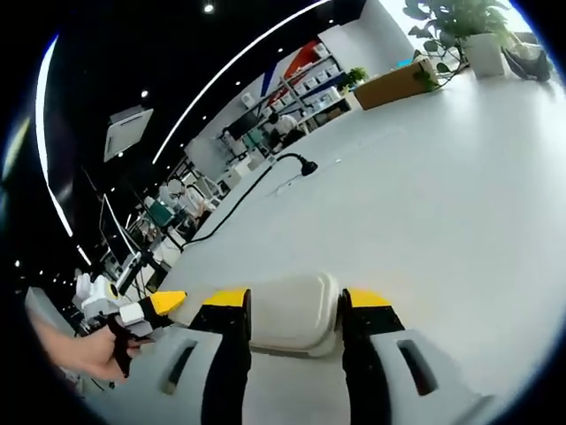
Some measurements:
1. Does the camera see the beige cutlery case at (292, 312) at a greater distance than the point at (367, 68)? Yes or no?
No
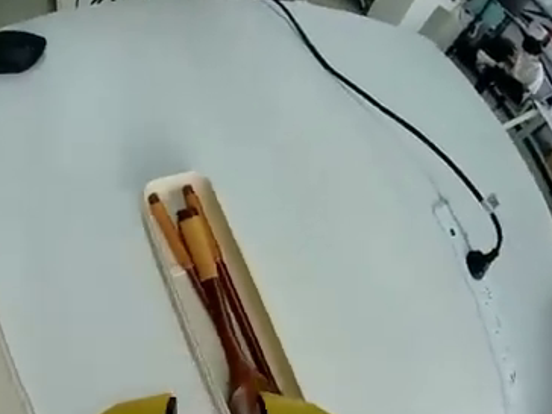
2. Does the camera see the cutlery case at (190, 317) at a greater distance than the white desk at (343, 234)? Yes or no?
No
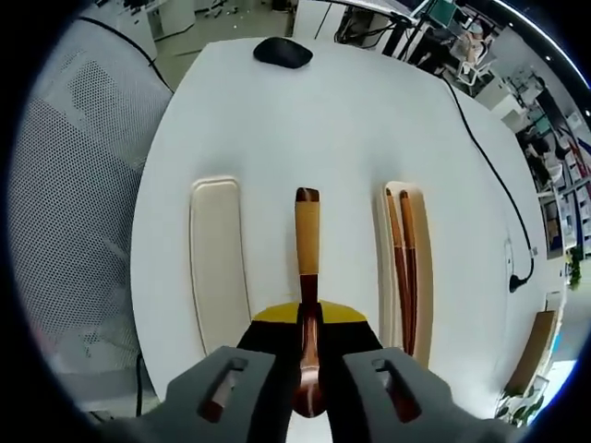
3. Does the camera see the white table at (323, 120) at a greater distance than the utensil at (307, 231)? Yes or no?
Yes
